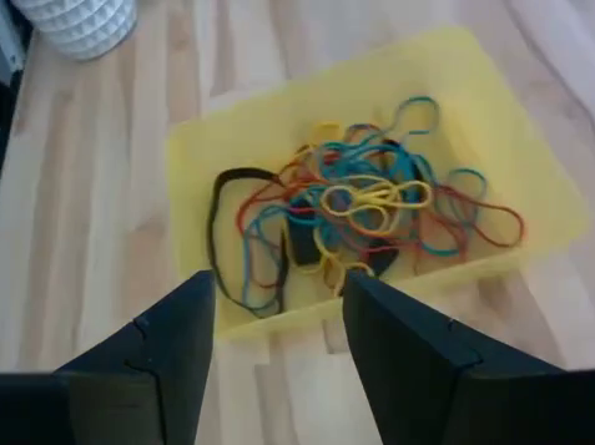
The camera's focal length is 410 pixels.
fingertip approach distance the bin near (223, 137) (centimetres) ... 32
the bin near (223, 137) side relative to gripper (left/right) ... left
